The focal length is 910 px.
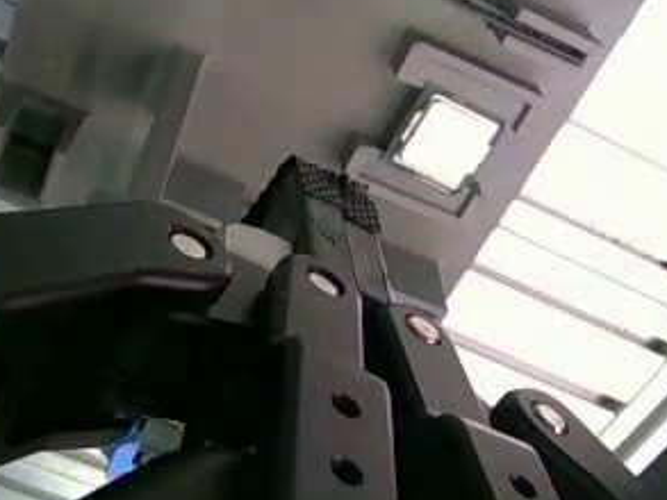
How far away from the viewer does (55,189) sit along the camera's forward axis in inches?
13.57

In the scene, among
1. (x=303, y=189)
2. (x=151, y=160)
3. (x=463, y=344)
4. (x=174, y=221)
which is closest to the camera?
(x=174, y=221)

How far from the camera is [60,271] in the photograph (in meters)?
0.10

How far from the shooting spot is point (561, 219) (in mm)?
408

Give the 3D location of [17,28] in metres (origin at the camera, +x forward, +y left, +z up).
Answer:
(0.347, 0.125, 0.087)

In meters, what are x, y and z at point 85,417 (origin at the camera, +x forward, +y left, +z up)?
(0.106, 0.030, -0.020)

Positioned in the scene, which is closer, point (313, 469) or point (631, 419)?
point (313, 469)

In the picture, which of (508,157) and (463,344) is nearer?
(508,157)

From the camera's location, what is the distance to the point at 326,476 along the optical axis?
8.4 centimetres

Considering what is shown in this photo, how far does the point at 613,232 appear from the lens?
413 mm

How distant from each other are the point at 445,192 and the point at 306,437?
0.30 m

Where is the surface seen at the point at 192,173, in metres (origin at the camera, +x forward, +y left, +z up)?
(0.371, 0.059, 0.031)

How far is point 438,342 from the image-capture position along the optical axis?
0.441 ft

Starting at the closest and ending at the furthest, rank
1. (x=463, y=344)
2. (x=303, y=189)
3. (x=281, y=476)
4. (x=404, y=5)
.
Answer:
1. (x=281, y=476)
2. (x=303, y=189)
3. (x=404, y=5)
4. (x=463, y=344)

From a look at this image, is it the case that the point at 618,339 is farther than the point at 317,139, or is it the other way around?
the point at 618,339

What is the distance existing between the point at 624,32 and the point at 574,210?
0.08 metres

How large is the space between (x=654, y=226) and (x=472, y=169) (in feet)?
0.32

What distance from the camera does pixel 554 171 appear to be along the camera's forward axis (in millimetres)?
395

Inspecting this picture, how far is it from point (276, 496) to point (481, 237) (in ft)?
1.09

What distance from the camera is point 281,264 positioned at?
130mm

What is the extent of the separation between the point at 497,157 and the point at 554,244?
0.193 feet

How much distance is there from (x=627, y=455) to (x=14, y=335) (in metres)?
0.44

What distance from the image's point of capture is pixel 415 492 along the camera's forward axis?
10.8 centimetres
